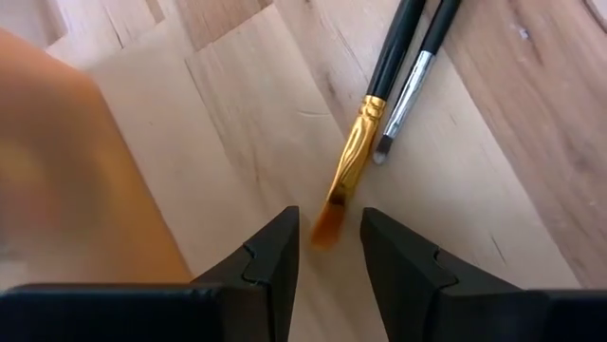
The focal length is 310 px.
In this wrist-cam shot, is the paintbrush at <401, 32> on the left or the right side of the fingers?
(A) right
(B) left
A
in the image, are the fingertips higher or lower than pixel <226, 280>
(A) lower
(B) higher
B
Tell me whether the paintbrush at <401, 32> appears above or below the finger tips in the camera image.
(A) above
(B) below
A
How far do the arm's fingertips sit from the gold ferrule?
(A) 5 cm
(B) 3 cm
B
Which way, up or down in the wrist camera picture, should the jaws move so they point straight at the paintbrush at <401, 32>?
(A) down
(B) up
B
